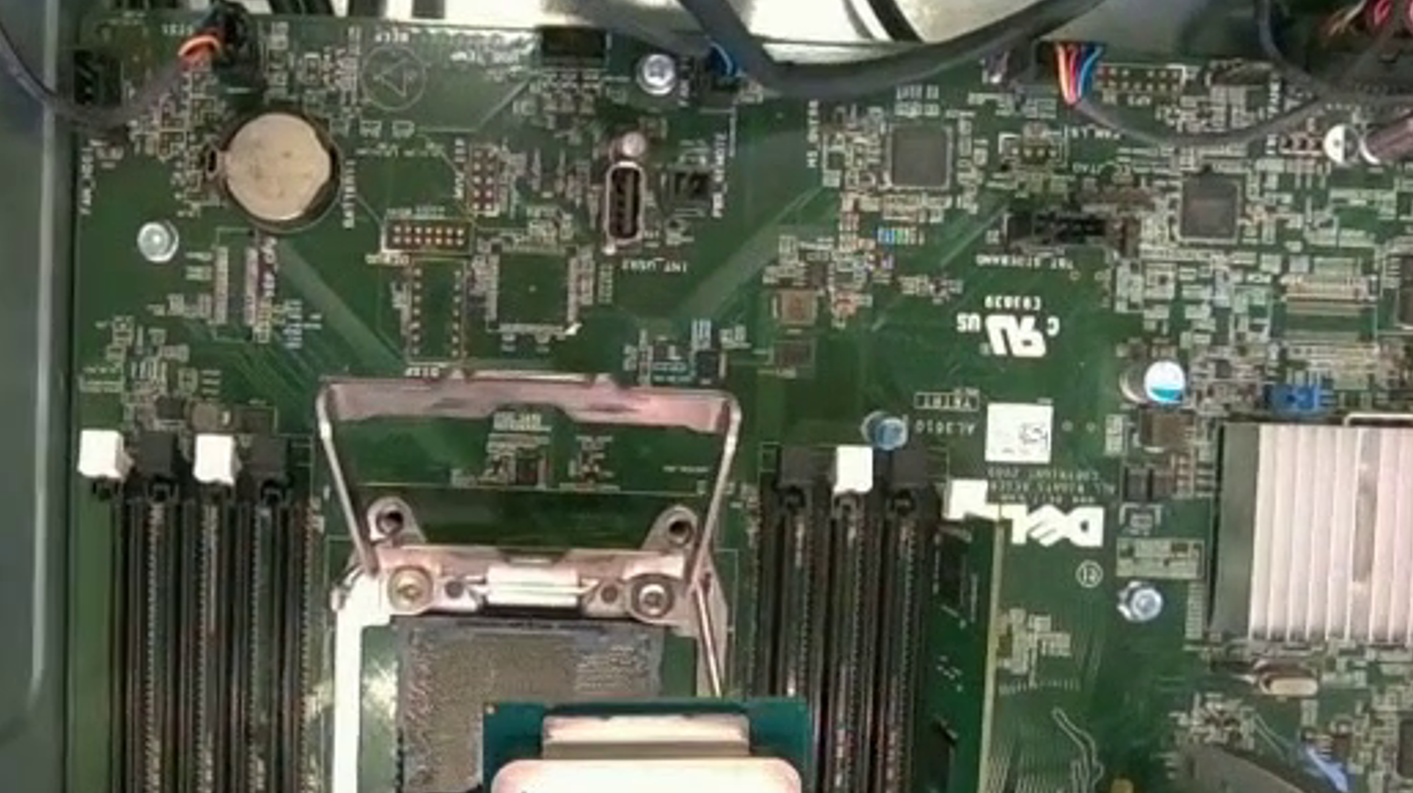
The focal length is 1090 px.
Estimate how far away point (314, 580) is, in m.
0.213
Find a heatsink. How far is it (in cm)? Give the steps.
Pixel: (1340, 530)
Opposite edges: (1338, 642), (1343, 425)
Apparent size = sqrt((1343 - 1338)**2 + (642 - 425)**2) = 217 px
Physical size ~ 4.2 cm
Distance from the camera = focal length * physical size / apparent size = 1090 * 4.2 / 217 = 21.1 cm
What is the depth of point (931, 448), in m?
0.215
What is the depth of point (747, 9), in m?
0.225
